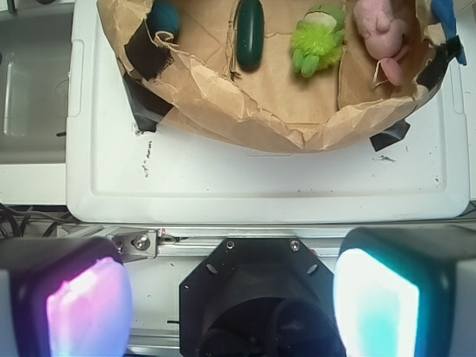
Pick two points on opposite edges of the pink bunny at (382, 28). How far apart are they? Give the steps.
True size ≈ 4.1 cm
Edges: (360, 34), (405, 23)
Size in the image = √((405 - 360)² + (34 - 23)²) = 46 px
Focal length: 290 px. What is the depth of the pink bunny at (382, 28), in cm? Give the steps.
Distance = focal length · true size / size in the image = 290 · 4.1 / 46 = 25.8 cm
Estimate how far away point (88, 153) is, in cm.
28.5
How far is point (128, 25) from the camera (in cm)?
17.3
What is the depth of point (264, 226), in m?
0.28
